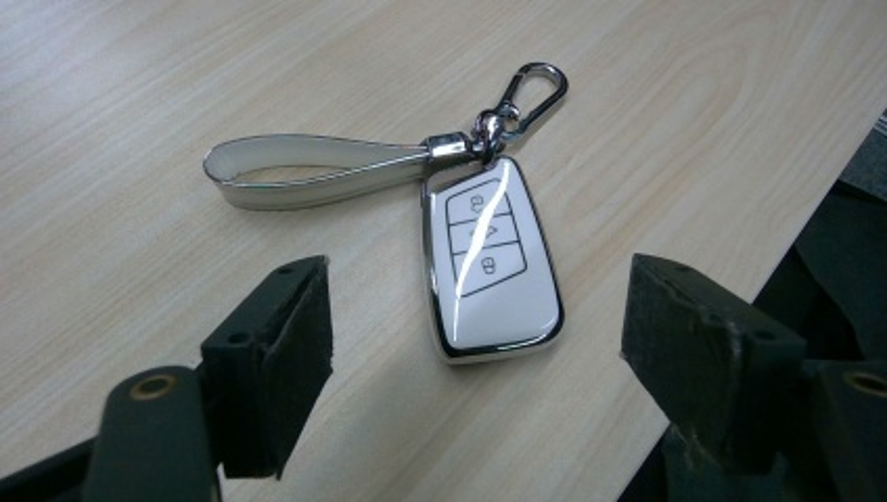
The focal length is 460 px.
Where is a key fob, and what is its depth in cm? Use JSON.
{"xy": [496, 308], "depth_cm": 13.3}
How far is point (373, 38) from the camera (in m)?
0.19
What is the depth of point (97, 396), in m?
0.13
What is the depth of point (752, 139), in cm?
18.1
